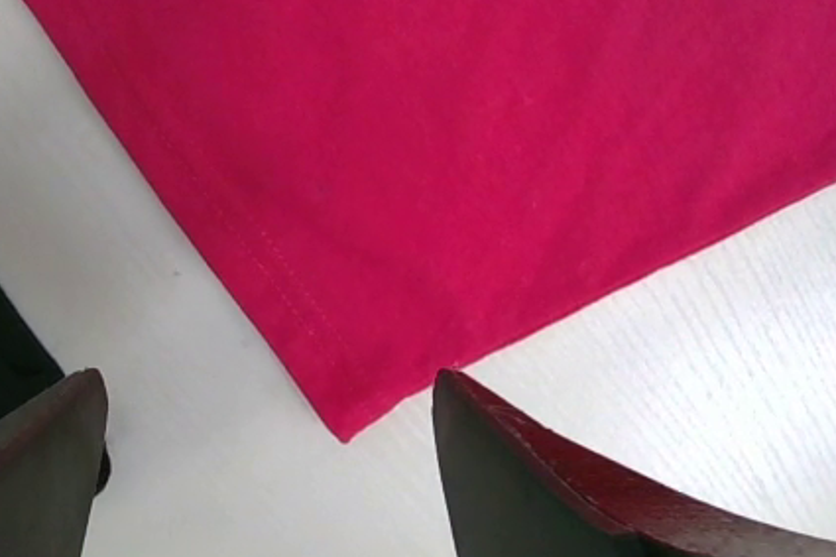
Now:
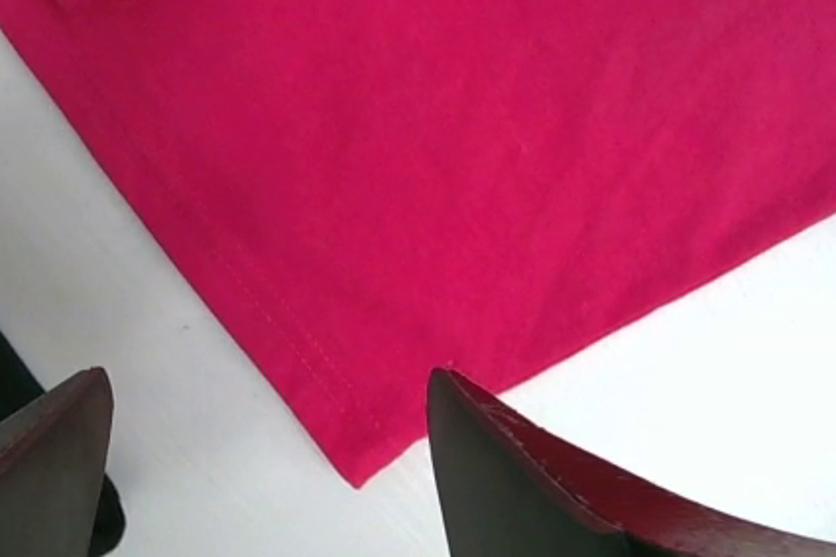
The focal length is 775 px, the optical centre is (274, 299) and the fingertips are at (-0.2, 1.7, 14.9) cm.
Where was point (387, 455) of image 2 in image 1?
[375, 410]
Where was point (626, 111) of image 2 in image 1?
[634, 64]
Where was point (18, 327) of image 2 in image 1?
[5, 264]
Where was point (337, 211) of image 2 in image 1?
[333, 159]
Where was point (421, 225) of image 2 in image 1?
[419, 175]
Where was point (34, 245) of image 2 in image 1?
[24, 182]
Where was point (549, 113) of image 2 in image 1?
[554, 63]
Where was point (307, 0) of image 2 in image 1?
out of view
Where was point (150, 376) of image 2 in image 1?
[138, 322]
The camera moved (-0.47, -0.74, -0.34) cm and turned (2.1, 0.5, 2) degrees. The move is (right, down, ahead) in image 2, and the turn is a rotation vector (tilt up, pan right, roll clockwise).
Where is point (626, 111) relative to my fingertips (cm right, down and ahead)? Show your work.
Same point in image 1: (634, 64)
Lens distortion: small
Without the rotation = (634, 64) rotated by (-2.1, -0.5, -2) degrees = (614, 83)
Disparity in y = 83 - 111 = -28 px
Pixels from centre = 83 - 299 = -216 px
Depth = (focal length * move down - pixels from centre * move ahead) / disparity = (775 * (-0.74) - (-216) * (-0.34)) / (-28) = (-573.5 - 73.44) / (-28) = -646.94 / (-28) = 23.1 cm
Right of the camera = (x - centre x) * depth / focal length = (626 - 274) * 23.1 / 775 = 10.5 cm
Down from the camera = (y - centre y) * depth / focal length = (111 - 299) * 23.1 / 775 = -5.6 cm
Offset = (right, down, depth) - fingertips = (10.5, -5.6, 23.1) - (-0.2, 1.7, 14.9) = (10.7, -7.3, 8.2) cm
Between the fingers? no
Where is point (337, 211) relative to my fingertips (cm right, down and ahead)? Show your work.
Same point in image 1: (333, 159)
Lens distortion: small
Without the rotation = (333, 159) rotated by (-2.1, -0.5, -2) degrees = (321, 186)
Disparity in y = 186 - 211 = -25 px
Pixels from centre = 186 - 299 = -113 px
Depth = (focal length * move down - pixels from centre * move ahead) / disparity = (775 * (-0.74) - (-113) * (-0.34)) / (-25) = (-573.5 - 38.42) / (-25) = -611.92 / (-25) = 24.5 cm
Right of the camera = (x - centre x) * depth / focal length = (337 - 274) * 24.5 / 775 = 2.0 cm
Down from the camera = (y - centre y) * depth / focal length = (211 - 299) * 24.5 / 775 = -2.8 cm
Offset = (right, down, depth) - fingertips = (2.0, -2.8, 24.5) - (-0.2, 1.7, 14.9) = (2.2, -4.5, 9.6) cm
Between the fingers? no
